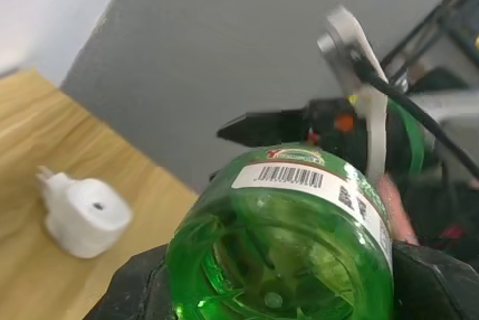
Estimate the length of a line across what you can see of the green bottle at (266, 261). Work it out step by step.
True size ≈ 4.4 cm
Edges: (166, 261), (391, 261)
Apparent size = 391 - 166 = 225 px
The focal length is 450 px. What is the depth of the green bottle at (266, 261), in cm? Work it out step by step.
Distance = focal length · true size / apparent size = 450 · 4.4 / 225 = 8.8 cm
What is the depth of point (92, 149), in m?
0.490
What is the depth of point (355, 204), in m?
0.086
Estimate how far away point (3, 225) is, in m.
0.338
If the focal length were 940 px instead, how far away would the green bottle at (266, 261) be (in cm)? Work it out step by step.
Distance = focal length · true size / apparent size = 940 · 4.4 / 225 = 18.4 cm
